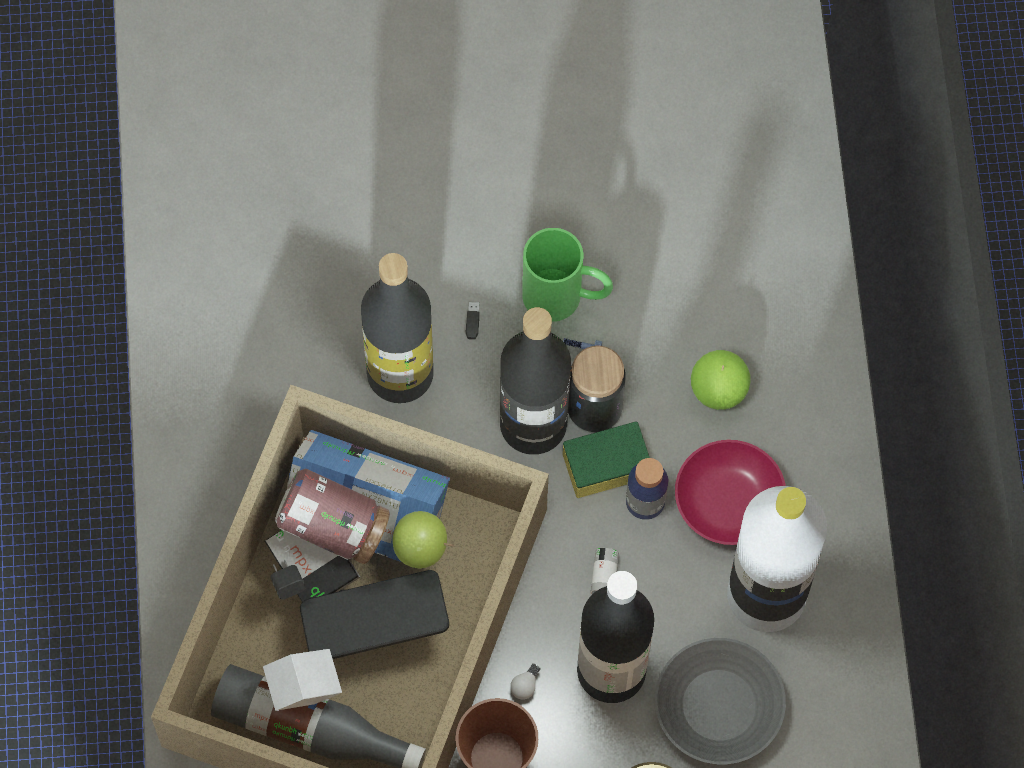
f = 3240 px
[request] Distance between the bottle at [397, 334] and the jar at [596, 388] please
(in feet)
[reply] 0.8 ft
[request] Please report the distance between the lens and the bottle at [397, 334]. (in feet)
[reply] 11.4 ft
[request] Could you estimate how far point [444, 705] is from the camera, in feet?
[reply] 11.6 ft
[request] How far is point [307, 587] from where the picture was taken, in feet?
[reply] 11.5 ft
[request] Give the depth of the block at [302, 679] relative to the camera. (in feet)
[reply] 11.2 ft
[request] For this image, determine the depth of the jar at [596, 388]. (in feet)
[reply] 11.6 ft
